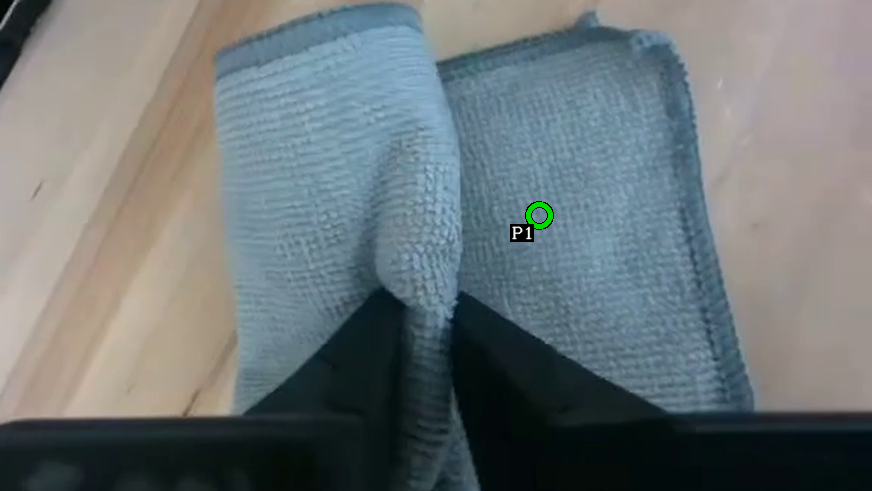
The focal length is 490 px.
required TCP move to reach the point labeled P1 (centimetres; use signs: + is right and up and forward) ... [+2.5, +1.9, +1.2]
